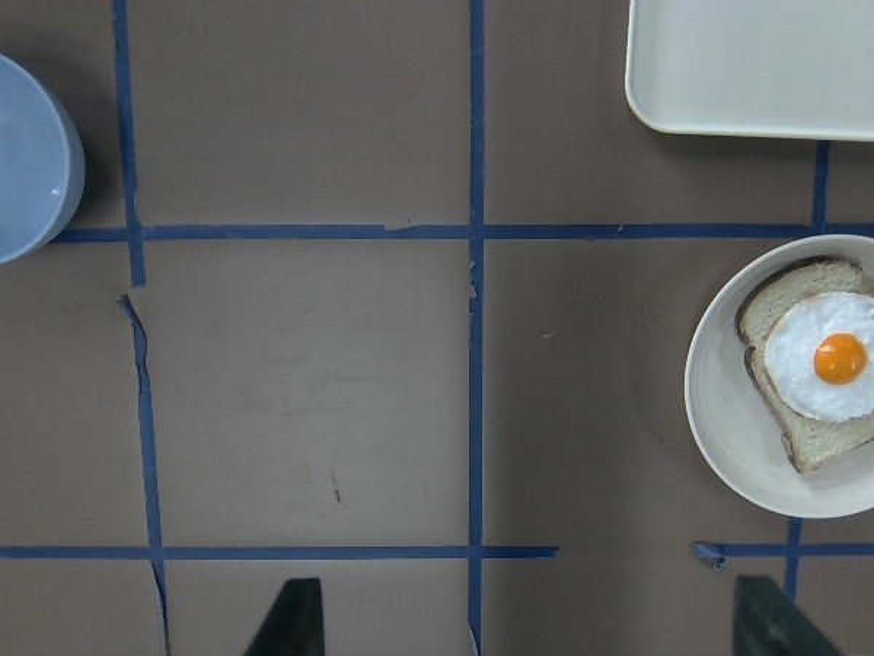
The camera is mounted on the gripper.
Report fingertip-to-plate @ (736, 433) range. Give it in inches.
~14.9 inches.
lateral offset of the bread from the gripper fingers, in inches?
Right 9.2 inches.
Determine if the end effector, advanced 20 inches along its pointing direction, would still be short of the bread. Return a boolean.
False
